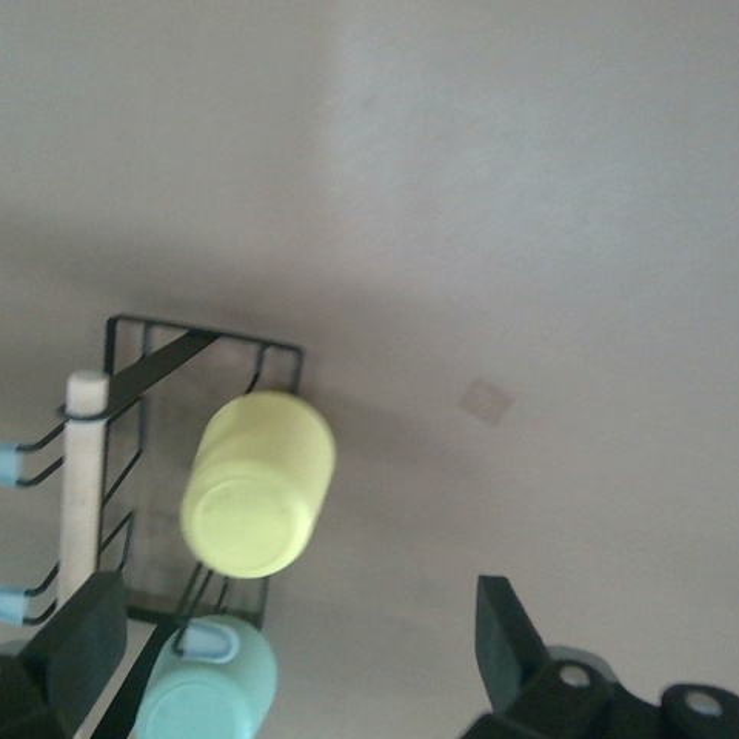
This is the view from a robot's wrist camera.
**In a per-half count of items, which half's total, left or right, does the light blue cup at [208, 693] not add to?**
right

**If the photo were read like a map with north at the top, which of the yellow cup at [267, 454] or the light blue cup at [208, 693] would be further north?**
the yellow cup

